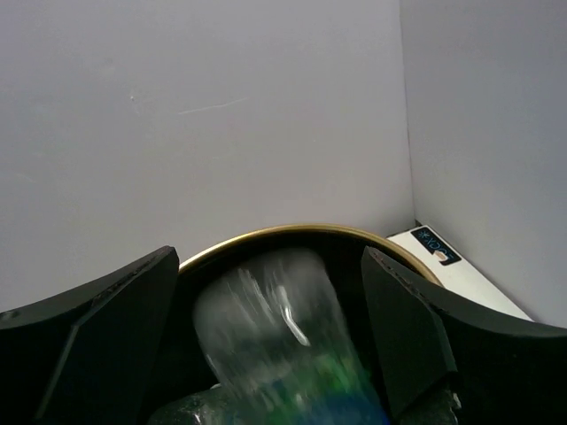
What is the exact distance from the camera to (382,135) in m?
0.601

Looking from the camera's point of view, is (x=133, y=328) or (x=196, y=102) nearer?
(x=133, y=328)

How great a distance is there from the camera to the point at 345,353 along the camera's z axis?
28.6cm

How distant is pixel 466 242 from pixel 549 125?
251 mm

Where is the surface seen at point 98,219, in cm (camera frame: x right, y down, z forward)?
(-30.0, 0.2, 55.8)

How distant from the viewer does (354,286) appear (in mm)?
281

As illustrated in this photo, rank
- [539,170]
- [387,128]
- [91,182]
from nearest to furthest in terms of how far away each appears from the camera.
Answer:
[539,170]
[91,182]
[387,128]

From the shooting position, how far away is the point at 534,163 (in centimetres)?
37.1

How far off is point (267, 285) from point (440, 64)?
1.275 ft

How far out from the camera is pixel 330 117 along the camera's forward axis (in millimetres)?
565

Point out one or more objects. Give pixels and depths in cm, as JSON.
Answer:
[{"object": "blue-labelled bottle", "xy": [275, 336], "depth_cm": 28.6}]

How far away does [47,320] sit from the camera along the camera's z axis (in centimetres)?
7.0

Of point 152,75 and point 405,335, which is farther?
point 152,75

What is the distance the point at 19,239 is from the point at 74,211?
0.101 metres

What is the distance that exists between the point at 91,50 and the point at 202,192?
9.77 inches

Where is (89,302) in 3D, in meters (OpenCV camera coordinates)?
(-0.048, 0.021, 0.085)

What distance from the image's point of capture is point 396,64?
1.799 ft

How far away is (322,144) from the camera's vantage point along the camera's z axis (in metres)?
0.584
